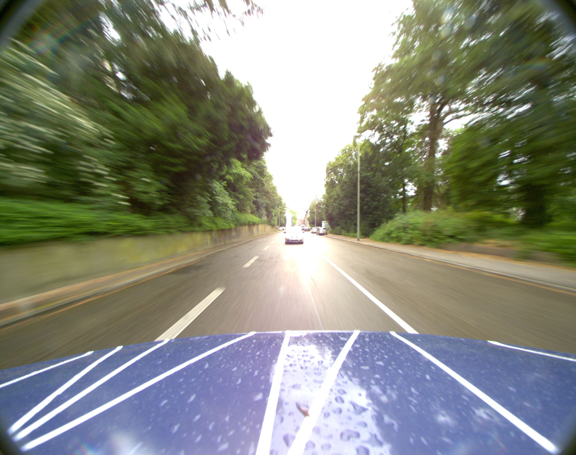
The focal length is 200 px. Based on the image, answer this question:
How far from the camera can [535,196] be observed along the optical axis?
26.7 feet

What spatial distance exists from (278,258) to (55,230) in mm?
7934

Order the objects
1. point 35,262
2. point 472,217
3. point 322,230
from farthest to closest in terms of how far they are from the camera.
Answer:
point 322,230 → point 472,217 → point 35,262

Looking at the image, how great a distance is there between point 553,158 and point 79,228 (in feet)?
47.4

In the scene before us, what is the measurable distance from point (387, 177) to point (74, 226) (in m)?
22.0

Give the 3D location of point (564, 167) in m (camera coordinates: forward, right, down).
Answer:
(5.84, 7.96, -1.79)

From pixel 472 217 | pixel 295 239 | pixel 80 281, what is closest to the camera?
pixel 80 281

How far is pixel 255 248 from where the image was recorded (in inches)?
647

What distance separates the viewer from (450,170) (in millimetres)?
9447

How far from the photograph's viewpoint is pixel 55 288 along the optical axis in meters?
5.29

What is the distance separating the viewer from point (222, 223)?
18.0m

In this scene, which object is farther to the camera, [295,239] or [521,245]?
[295,239]

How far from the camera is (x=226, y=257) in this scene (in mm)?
12130

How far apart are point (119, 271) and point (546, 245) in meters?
14.6

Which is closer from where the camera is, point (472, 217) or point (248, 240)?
point (472, 217)

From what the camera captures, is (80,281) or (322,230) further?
(322,230)

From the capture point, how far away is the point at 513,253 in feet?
24.8

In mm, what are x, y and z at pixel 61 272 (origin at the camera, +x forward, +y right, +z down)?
(5460, -6137, 1142)

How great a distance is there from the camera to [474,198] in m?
9.26

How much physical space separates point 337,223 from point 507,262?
2872cm

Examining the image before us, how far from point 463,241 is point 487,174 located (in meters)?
3.36

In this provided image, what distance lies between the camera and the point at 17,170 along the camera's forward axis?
4.75 m

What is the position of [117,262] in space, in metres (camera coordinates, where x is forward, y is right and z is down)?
(7.20, -6.12, 1.18)
